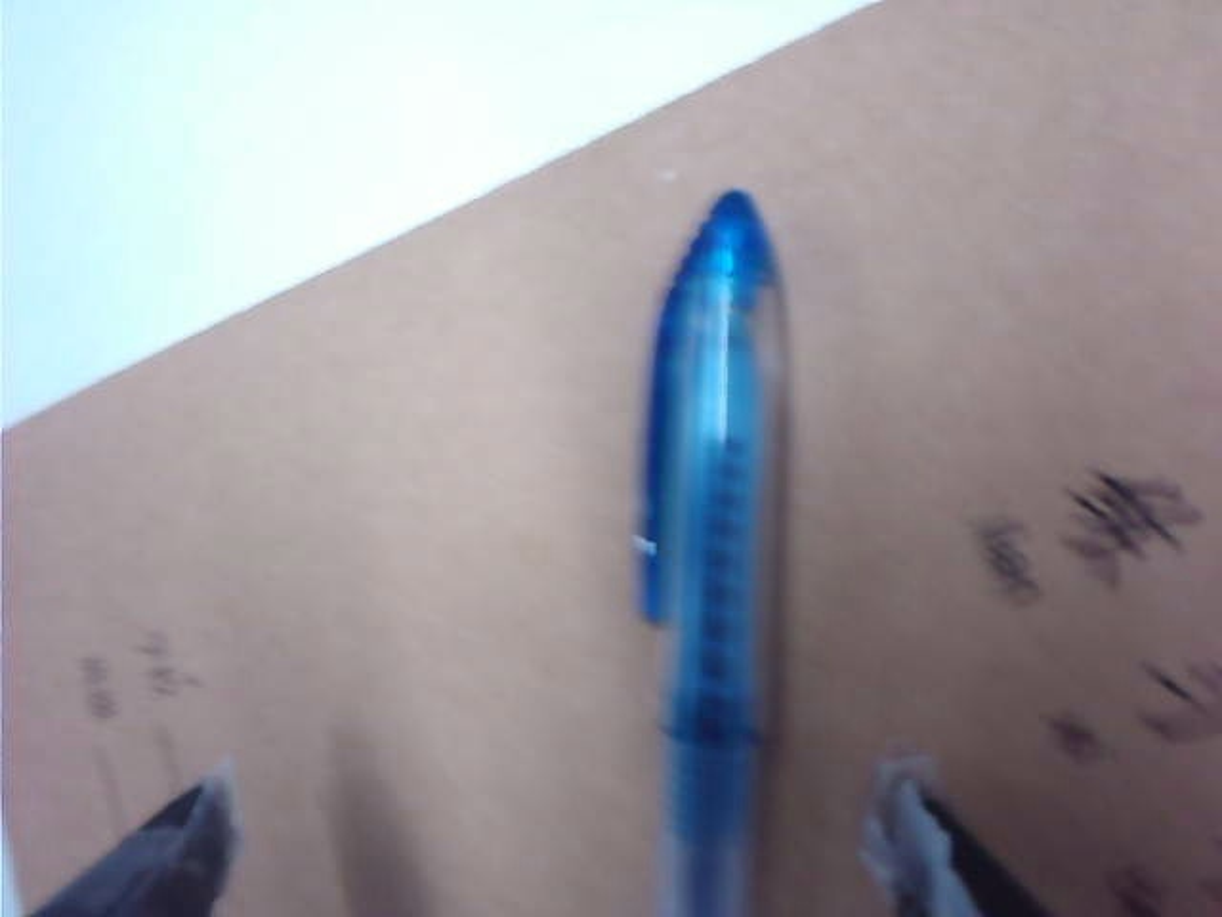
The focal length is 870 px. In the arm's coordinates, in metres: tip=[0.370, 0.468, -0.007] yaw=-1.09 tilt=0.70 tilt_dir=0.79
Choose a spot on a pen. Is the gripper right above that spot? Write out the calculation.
Pen: at (716, 575)
Where the gripper would land: (611, 738)
Offset right in the picture: about 0.016 m
Offset up in the picture: about 0.023 m
Picture right, in the arm's axes = (cos(yaw), sin(yaw)) = (cos(-1.09), sin(-1.09)) = (0.462, -0.887)
Picture up, in the arm's axes = (-sin(yaw), cos(yaw)) = (0.887, 0.462)
Move = offset right * picture right + offset up * picture up = 0.016 * (0.462, -0.887) + 0.023 * (0.887, 0.462) = (0.028, -0.004) m
Target = tip + move = (0.370, 0.468) + (0.028, -0.004) = (0.398, 0.464) m
Length of the move = sqrt(0.028^2 + (-0.004)^2) = 0.028 m
Lined up (within 0.02 m)? 0.028 >= 0.02, so no
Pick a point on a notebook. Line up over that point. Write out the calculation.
Notebook: at (384, 575)
Where the gripper would land: (611, 738)
Offset right in the picture: about -0.037 m
Offset up in the picture: about 0.022 m
Picture right, in the arm's axes = (cos(yaw), sin(yaw)) = (cos(-1.09), sin(-1.09)) = (0.462, -0.887)
Picture up, in the arm's axes = (-sin(yaw), cos(yaw)) = (0.887, 0.462)
Move = offset right * picture right + offset up * picture up = -0.037 * (0.462, -0.887) + 0.022 * (0.887, 0.462) = (0.002, 0.043) m
Target = tip + move = (0.370, 0.468) + (0.002, 0.043) = (0.372, 0.511) m
Length of the move = sqrt(0.002^2 + 0.043^2) = 0.043 m
Lined up to begin with (within 0.02 m)? 0.043 >= 0.02, so no
